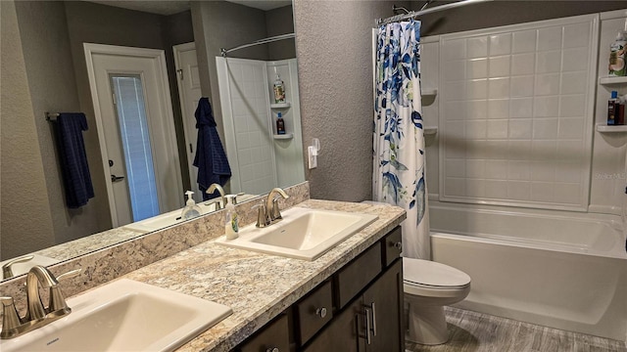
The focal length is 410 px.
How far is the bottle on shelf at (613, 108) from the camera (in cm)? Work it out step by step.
Opposite edges: (614, 90), (612, 125)
Physical span ~ 23.7 cm
Span in the image = sqrt((614 - 612)**2 + (125 - 90)**2) = 35 px
Depth = focal length * physical span / span in the image = 410 * 23.7 / 35 = 277.6 cm
